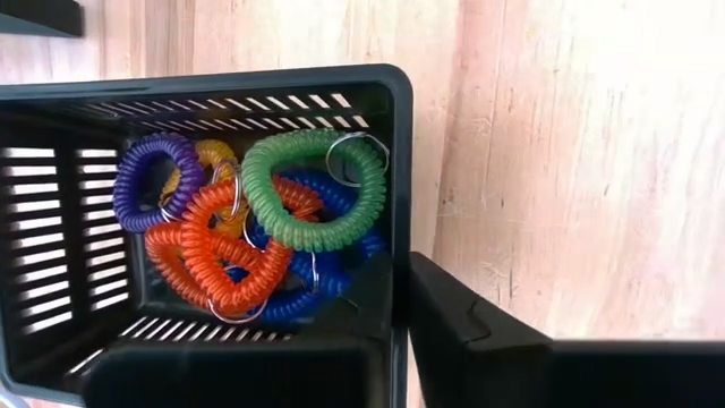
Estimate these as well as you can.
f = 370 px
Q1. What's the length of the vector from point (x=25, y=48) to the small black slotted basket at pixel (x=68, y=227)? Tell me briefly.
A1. Straight line: 10.3 centimetres.

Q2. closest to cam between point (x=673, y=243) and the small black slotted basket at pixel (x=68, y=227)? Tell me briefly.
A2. Point (x=673, y=243), I think.

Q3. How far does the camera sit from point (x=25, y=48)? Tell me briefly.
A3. Roughly 18.4 centimetres.

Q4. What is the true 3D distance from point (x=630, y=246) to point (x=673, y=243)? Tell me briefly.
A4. It comes to 1.4 centimetres.

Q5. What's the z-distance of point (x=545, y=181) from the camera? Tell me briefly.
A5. 13.7 centimetres or so.

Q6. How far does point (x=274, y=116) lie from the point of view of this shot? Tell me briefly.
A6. Looks like 13.2 centimetres.

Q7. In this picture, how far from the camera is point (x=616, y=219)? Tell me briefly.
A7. Roughly 13.3 centimetres.

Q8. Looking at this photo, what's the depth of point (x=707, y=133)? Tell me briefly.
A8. Roughly 12.3 centimetres.

